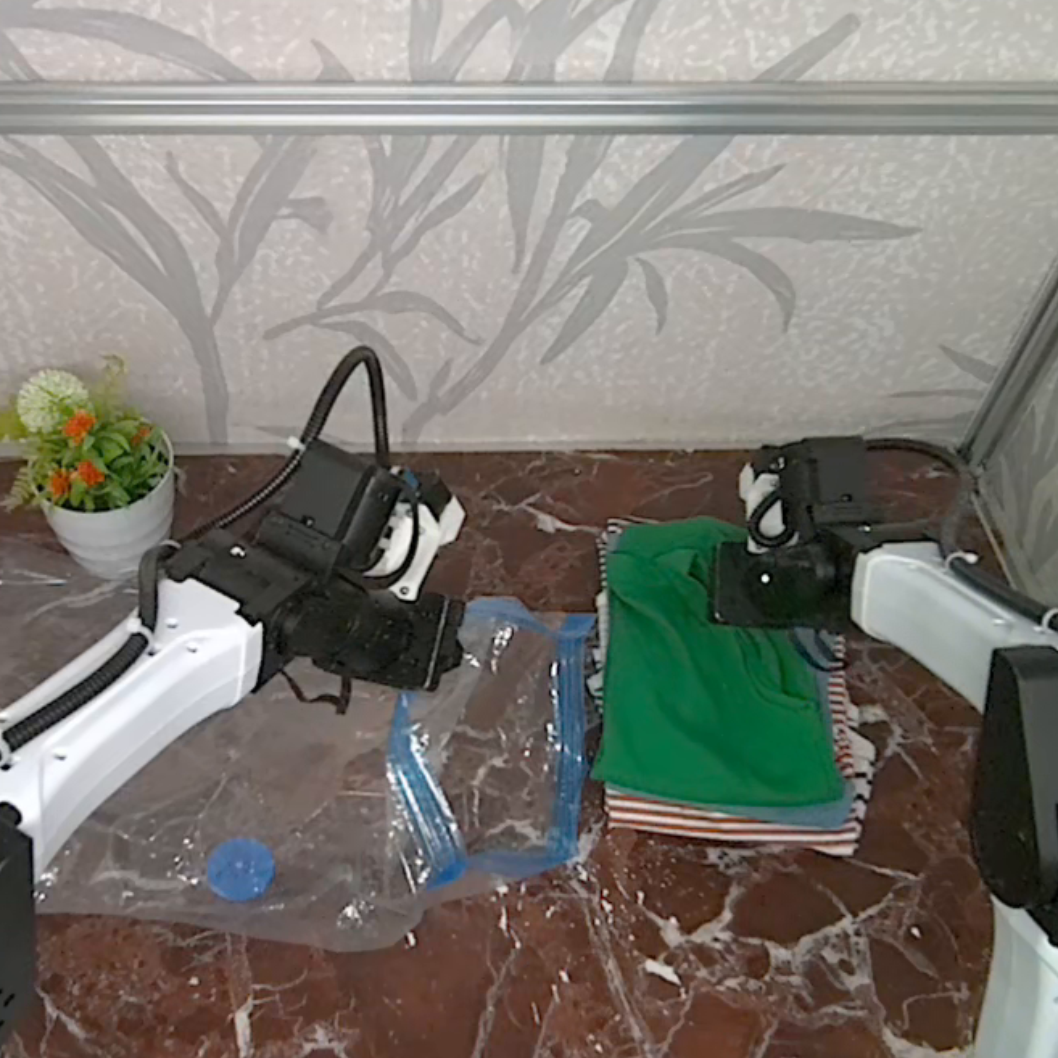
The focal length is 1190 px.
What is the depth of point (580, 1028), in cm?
86.5
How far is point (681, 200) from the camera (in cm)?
105.8
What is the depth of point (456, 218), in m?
1.071
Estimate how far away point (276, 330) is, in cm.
116.3
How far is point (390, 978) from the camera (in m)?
0.885
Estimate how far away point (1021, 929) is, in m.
0.587
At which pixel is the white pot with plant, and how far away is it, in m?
(102, 479), 1.012 m
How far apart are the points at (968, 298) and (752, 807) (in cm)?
55.9
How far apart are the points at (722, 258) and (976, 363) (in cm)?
30.8
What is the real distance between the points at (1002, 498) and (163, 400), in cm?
88.6
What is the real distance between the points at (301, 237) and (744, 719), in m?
0.573
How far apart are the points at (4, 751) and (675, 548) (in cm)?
72.6
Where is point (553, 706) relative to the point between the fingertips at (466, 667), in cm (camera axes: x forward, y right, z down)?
10.3, 8.0, 4.1
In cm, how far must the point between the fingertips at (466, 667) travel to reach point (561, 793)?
16.8
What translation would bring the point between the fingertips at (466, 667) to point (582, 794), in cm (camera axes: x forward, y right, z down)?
8.3, 10.0, 10.9
